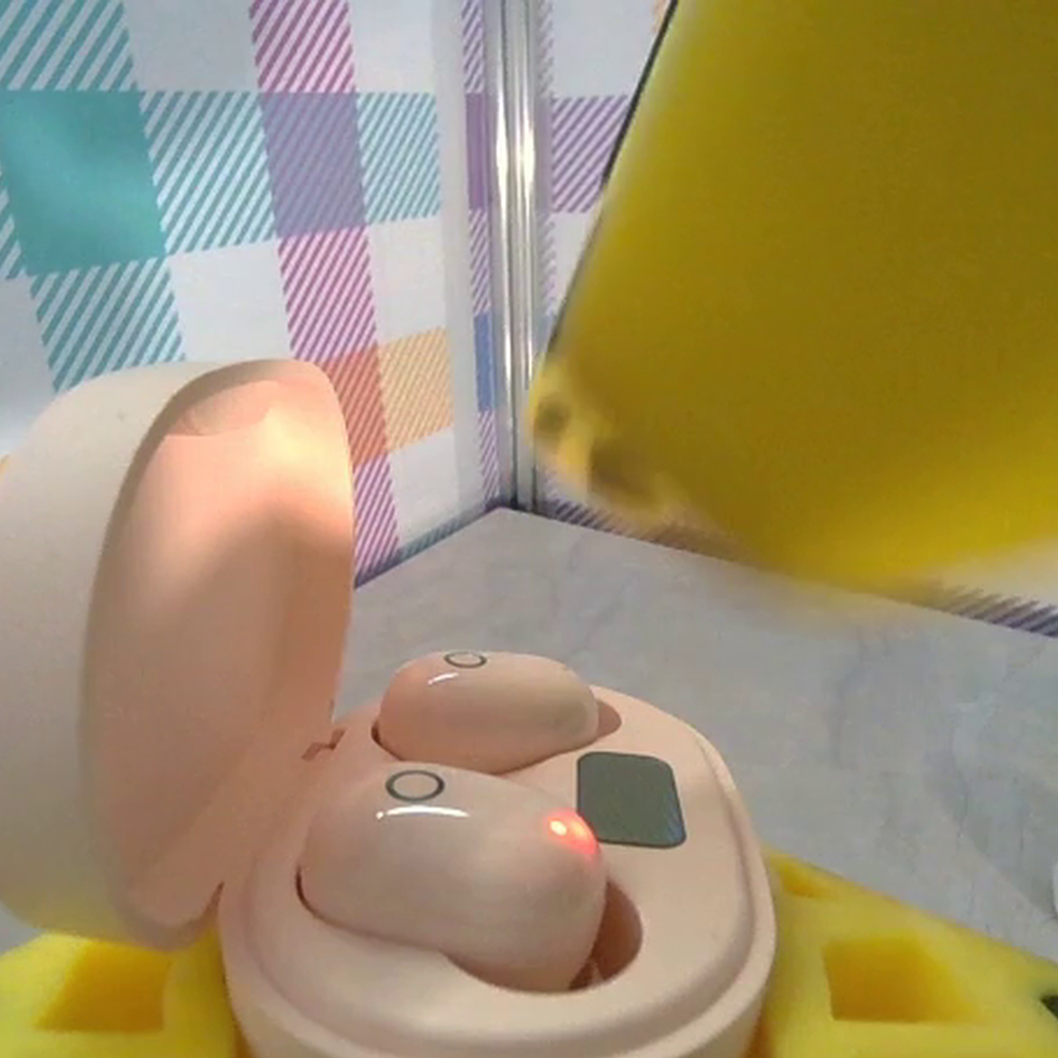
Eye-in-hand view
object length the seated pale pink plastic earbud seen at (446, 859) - 20 millimetres
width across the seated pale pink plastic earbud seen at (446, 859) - 12 millimetres
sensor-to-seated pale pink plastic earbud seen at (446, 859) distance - 57 millimetres
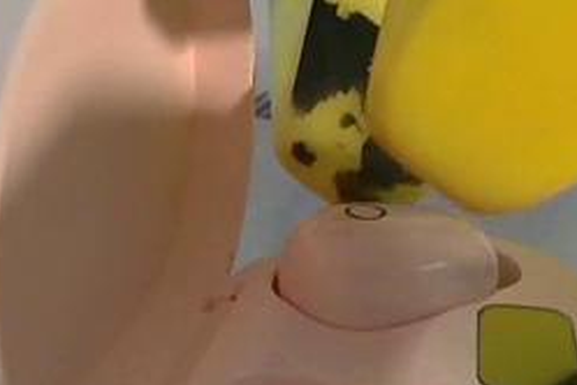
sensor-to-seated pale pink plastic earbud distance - 83 millimetres
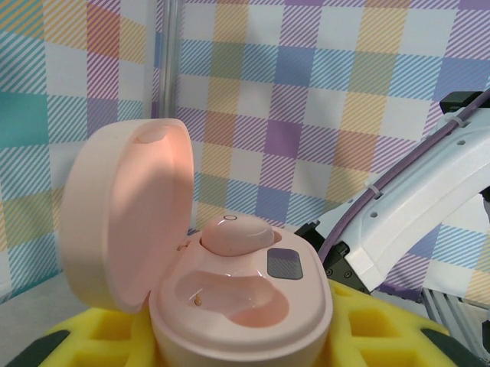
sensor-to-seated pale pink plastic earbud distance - 83 millimetres
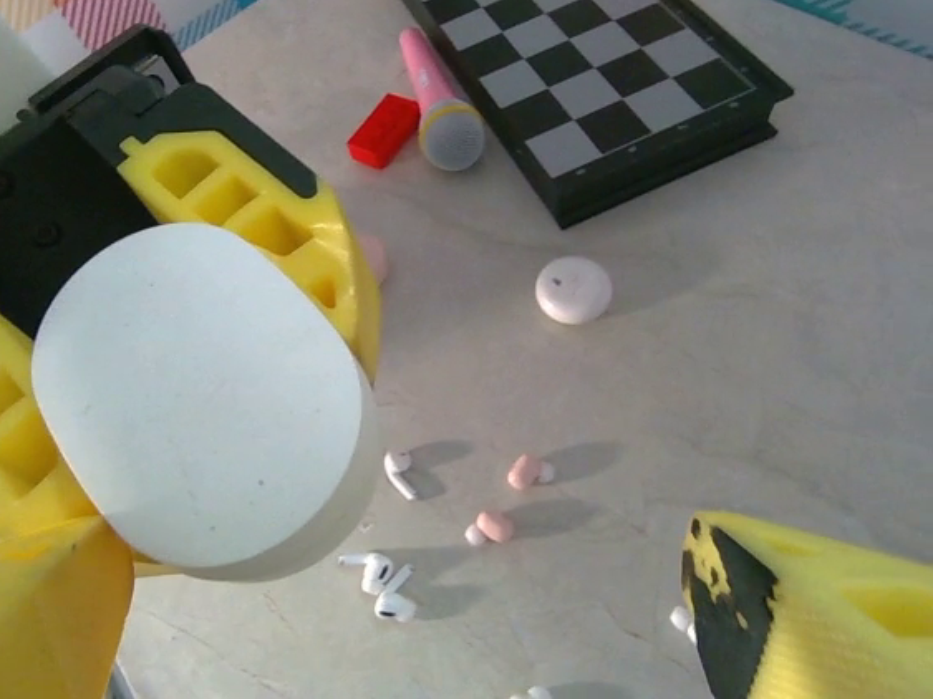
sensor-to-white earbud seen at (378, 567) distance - 373 millimetres
